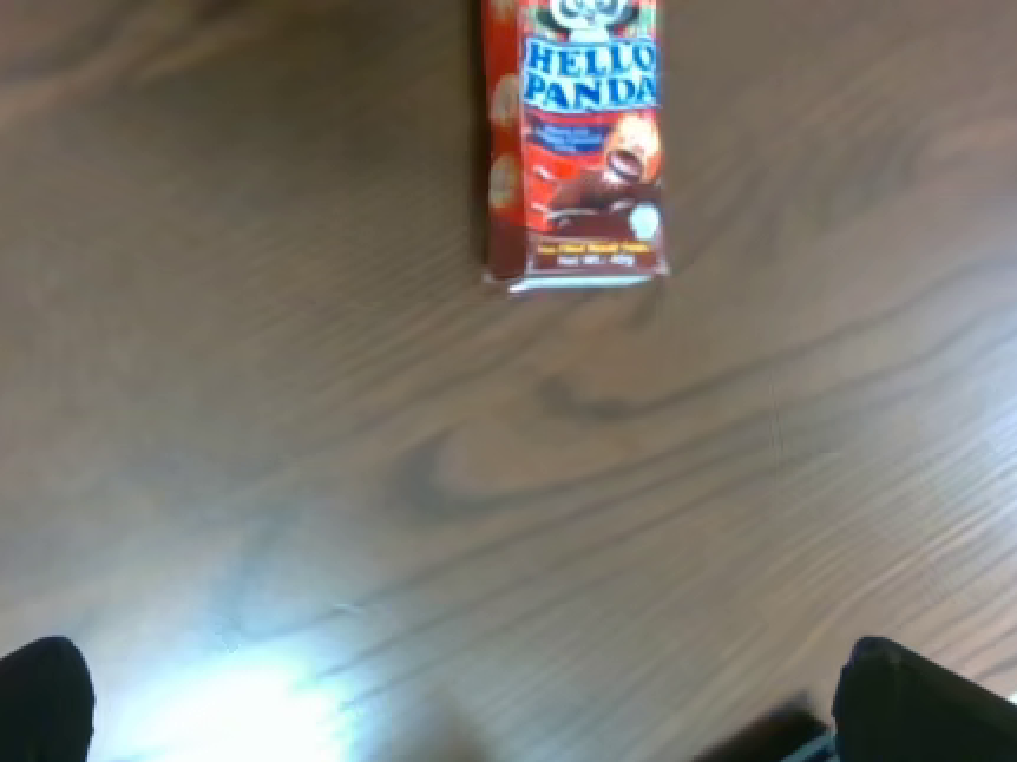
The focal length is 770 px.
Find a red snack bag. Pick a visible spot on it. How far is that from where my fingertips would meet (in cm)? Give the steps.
Where the fingertips would meet: at (458, 702), depth ≈ 9.5 cm
Red snack bag: at (569, 48), depth ≈ 29.1 cm
Forward = object depth − fingertip depth = 29.1 − 9.5 = 19.6 cm
Right of the fingertips ≈ 4.2 cm
Down from the fingertips ≈ -17.7 cm
Straight-line distance = √(forward² + right² + down²) = √(19.6² + 4.2² + (-17.7)²) = 26.7 cm
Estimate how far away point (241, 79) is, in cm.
31.0
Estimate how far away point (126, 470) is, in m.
0.30
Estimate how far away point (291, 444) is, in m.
0.32
